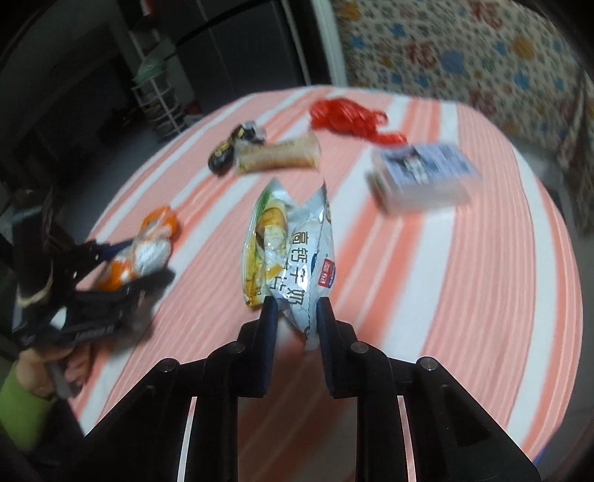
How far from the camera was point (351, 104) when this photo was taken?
211 mm

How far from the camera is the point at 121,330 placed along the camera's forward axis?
0.15m

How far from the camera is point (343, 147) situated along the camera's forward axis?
0.710ft

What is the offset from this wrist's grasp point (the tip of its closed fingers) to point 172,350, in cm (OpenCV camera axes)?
(-8.8, 3.9, 0.5)

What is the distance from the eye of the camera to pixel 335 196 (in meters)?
0.18

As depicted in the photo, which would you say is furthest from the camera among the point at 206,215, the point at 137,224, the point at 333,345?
the point at 137,224

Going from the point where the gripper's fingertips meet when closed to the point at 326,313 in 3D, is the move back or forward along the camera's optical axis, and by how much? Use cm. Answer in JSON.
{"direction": "back", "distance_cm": 2.9}

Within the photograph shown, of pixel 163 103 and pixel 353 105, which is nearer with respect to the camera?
pixel 353 105

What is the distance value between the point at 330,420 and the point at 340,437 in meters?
0.01

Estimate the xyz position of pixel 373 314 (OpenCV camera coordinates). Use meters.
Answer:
(0.045, 0.039, 0.120)

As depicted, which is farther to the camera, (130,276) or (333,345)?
(130,276)

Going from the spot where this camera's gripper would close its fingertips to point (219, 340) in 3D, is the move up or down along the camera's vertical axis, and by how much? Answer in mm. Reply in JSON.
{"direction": "down", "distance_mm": 24}

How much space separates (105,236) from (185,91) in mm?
2052

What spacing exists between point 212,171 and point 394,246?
20.4 cm

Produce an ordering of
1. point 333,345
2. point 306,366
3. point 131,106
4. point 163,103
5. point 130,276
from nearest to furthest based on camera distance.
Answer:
point 333,345 < point 306,366 < point 130,276 < point 163,103 < point 131,106

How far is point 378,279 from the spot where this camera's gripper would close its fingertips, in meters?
0.05

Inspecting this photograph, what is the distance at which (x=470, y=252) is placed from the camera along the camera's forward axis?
0.12 meters

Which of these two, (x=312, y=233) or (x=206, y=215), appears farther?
(x=206, y=215)

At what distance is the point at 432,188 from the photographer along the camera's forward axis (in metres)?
0.13

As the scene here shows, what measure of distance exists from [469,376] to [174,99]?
2.43 meters

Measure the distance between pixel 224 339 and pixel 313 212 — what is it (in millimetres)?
97

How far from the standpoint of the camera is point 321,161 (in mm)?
210

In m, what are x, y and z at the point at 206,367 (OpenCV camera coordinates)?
(-0.029, 0.040, 0.064)

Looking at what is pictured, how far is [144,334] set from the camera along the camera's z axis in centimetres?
14.6

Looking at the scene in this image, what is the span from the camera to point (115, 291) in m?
0.13

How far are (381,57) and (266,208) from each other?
86.3cm

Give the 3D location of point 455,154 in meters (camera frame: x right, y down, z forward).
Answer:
(0.127, -0.072, 0.136)
